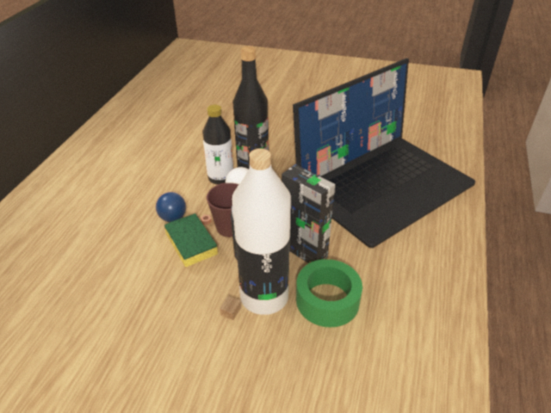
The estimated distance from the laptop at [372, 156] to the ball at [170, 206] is 20 inches.
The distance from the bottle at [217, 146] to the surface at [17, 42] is 19 inches.
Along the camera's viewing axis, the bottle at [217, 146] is 42 inches out.
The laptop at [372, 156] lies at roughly 47 inches from the camera.
